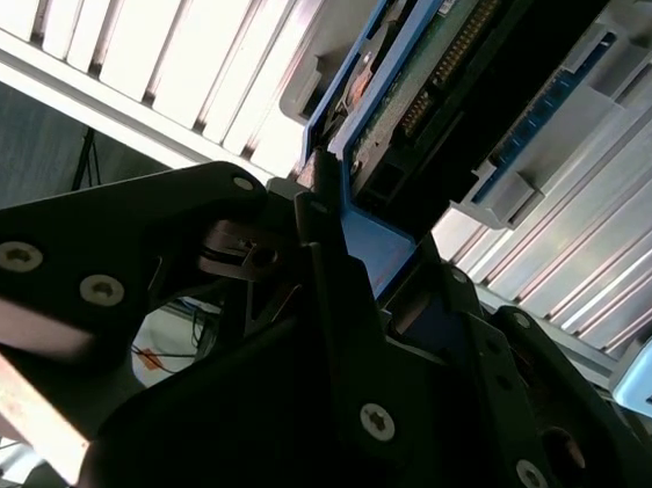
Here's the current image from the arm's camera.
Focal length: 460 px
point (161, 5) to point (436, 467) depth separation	23cm
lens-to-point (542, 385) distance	11cm
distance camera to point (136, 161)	125cm
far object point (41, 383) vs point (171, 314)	point (171, 314)
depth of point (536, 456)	7cm
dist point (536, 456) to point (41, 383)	8cm
